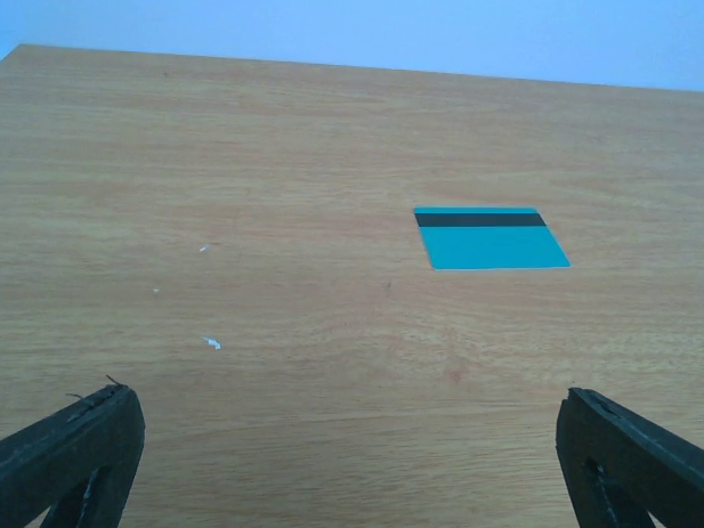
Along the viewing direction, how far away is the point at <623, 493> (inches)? Estimated at 3.1in.
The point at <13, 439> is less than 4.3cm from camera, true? Nope
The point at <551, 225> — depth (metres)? About 0.289m.
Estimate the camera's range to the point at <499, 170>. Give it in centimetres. Roughly 32.8cm.
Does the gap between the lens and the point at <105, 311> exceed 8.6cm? Yep
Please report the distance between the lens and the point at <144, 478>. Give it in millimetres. About 161mm.
